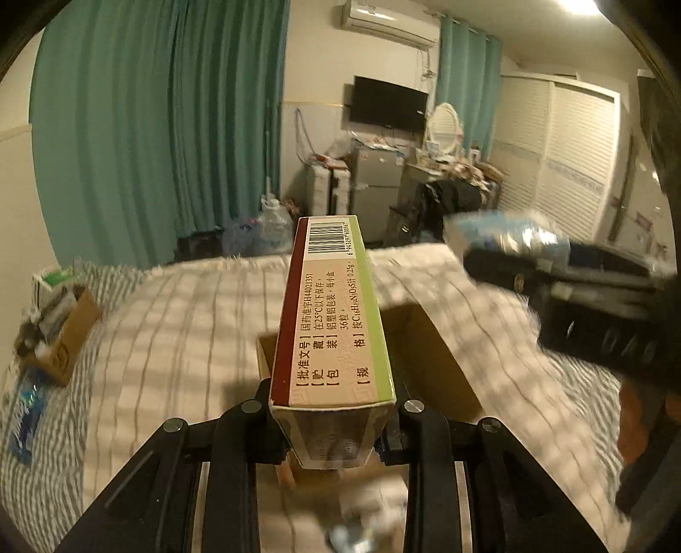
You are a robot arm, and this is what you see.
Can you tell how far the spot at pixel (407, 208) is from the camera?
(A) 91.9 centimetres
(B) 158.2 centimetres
B
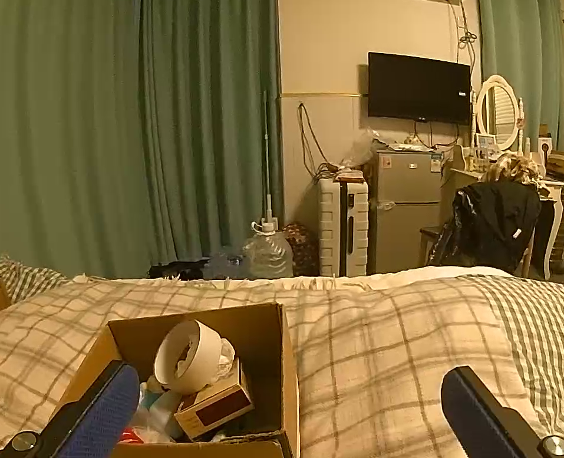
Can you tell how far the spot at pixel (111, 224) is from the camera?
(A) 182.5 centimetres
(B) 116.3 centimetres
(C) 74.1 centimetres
A
